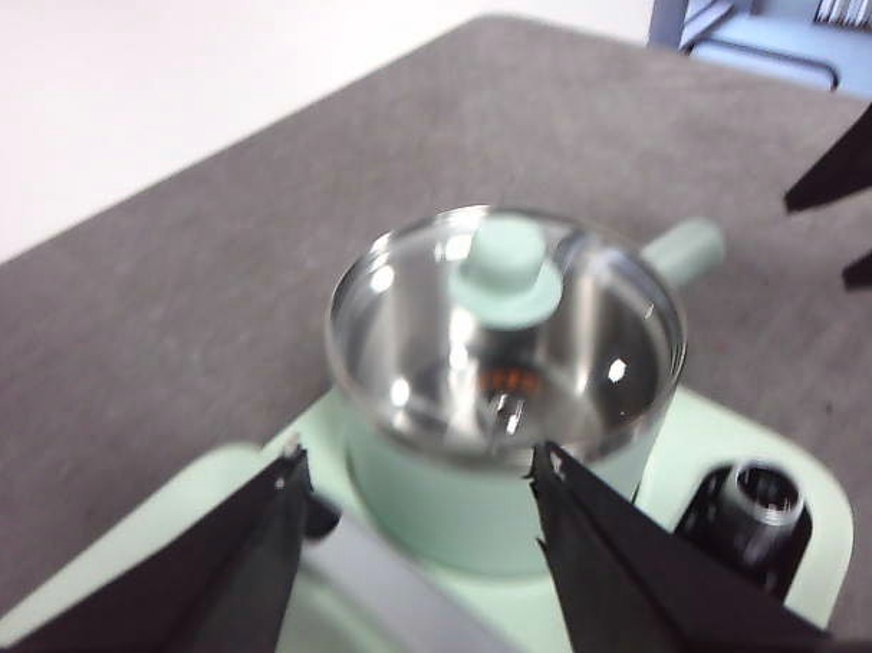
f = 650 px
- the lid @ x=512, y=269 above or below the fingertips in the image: above
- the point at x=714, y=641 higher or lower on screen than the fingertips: lower
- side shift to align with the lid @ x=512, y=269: 3.6 cm to the right
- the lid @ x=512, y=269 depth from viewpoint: 26.1 cm
